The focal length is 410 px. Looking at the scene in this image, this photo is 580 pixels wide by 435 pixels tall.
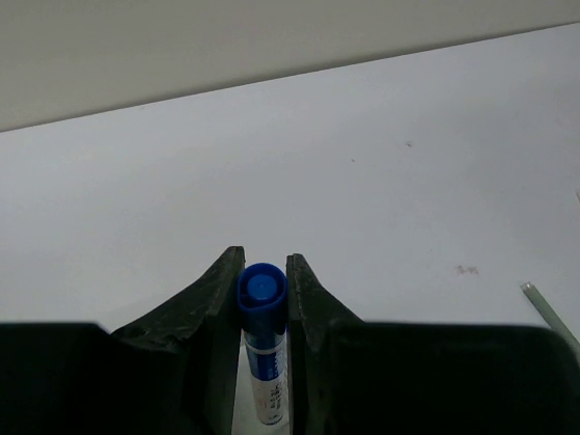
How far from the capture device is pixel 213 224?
41.2cm

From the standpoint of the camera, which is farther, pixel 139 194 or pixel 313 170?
pixel 313 170

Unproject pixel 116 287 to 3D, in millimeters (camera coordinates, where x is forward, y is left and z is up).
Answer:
(365, 157, -63)

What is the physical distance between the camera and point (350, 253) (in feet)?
1.384

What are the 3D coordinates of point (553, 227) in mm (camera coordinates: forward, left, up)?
(484, -311, -12)

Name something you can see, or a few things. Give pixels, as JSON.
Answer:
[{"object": "blue cap", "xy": [261, 318]}]

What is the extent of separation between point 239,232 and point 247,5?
232mm

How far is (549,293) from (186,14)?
475 mm

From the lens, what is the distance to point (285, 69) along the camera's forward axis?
0.518m

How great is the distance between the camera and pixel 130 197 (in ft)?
1.345

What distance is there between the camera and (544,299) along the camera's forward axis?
1.409ft

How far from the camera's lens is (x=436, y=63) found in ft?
1.950

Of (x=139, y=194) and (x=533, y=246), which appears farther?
(x=533, y=246)

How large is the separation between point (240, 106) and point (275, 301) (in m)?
0.427

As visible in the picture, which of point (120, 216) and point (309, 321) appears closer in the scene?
point (309, 321)

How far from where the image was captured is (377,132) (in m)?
0.510

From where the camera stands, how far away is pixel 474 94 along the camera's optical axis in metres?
0.576

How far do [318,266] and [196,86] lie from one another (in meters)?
0.259
